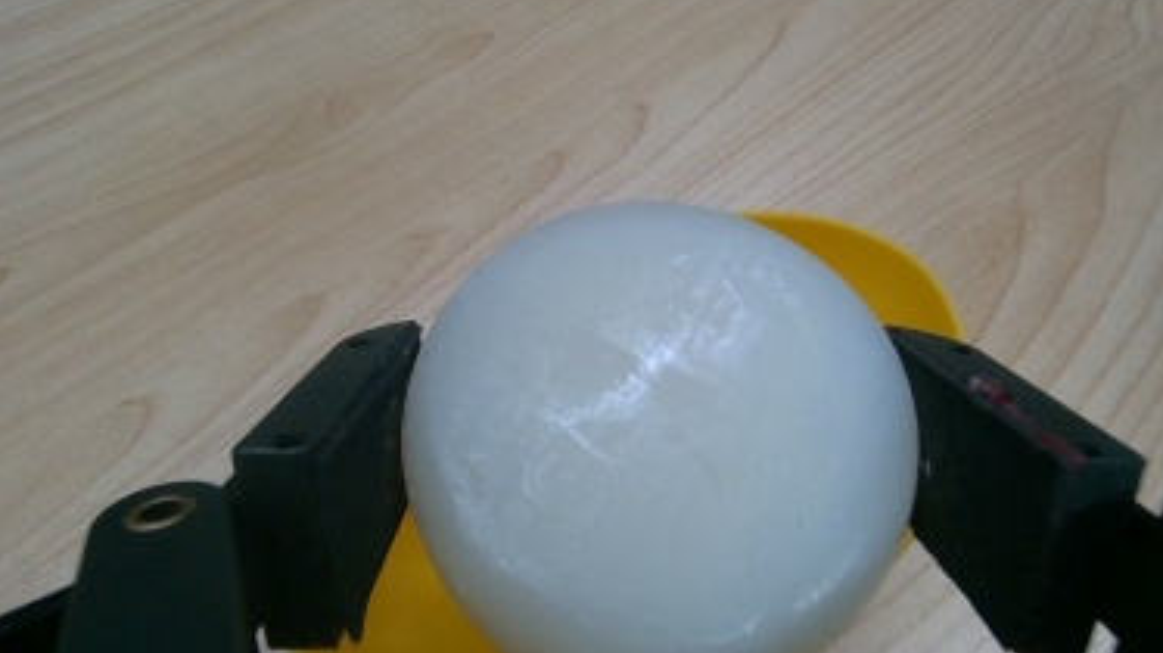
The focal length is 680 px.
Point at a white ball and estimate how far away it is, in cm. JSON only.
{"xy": [660, 421], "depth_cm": 7.5}
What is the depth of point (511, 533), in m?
0.072
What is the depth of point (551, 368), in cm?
7.8
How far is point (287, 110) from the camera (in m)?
0.218
